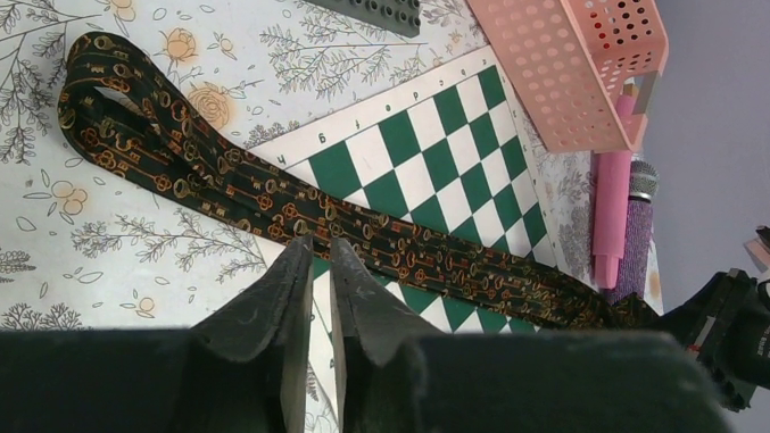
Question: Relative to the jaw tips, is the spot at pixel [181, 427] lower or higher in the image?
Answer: Lower

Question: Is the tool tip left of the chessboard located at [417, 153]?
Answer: Yes

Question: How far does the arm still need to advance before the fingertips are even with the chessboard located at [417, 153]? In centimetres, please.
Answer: 19.5 cm

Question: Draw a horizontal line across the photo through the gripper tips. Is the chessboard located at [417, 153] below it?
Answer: No

